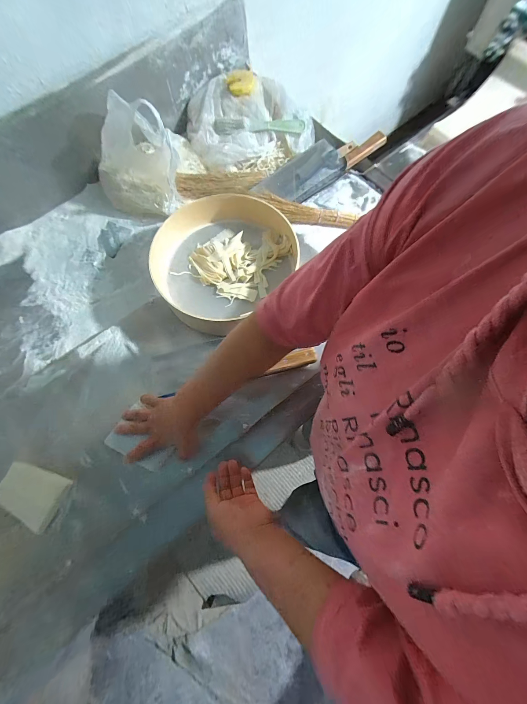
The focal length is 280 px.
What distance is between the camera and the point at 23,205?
64.5 centimetres

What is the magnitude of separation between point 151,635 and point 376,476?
4.349 ft

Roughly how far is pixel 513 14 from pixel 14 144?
1.611 meters

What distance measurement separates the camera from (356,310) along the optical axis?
0.251 m

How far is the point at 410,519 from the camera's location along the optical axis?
0.633 ft

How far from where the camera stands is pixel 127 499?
1.604 feet

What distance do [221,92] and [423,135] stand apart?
956mm

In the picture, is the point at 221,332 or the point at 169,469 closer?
the point at 169,469

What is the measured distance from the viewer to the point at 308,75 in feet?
3.132

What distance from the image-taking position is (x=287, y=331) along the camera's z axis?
33.4 centimetres

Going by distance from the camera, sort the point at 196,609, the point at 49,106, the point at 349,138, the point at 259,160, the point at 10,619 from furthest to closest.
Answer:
the point at 349,138
the point at 196,609
the point at 259,160
the point at 49,106
the point at 10,619

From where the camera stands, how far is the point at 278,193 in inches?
26.05

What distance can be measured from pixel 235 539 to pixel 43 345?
559mm

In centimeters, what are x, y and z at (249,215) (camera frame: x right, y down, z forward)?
(-3.2, -30.5, 62.1)

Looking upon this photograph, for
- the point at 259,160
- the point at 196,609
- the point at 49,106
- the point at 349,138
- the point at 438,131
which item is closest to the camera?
the point at 49,106

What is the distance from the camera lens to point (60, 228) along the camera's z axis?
667mm

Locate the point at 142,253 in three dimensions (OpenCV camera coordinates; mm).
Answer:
(-293, -238, 673)

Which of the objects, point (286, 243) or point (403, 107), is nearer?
point (286, 243)

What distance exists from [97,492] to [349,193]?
0.838m

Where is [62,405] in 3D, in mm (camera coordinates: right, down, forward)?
(-387, 103, 535)

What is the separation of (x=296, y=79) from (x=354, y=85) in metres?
0.369

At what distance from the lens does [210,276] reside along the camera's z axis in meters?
0.588

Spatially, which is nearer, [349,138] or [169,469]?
[169,469]
